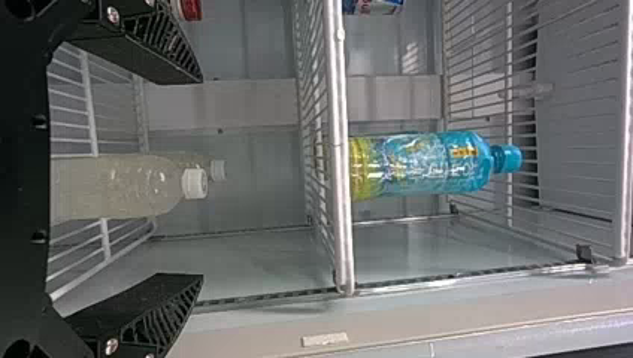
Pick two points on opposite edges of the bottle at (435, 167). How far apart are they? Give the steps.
Physical size ≈ 6.1 cm
Edges: (434, 133), (437, 193)
Size in the image = sqrt((437 - 434)^2 + (193 - 133)^2) = 60 px
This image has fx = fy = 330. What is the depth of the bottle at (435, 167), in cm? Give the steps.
Depth = focal length * physical size / size in the image = 330 * 6.1 / 60 = 33.5 cm
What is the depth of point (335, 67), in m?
0.262
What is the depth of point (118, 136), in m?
0.554
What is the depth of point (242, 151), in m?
0.611
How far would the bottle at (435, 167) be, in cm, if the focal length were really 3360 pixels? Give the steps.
Depth = focal length * physical size / size in the image = 3360 * 6.1 / 60 = 341.6 cm
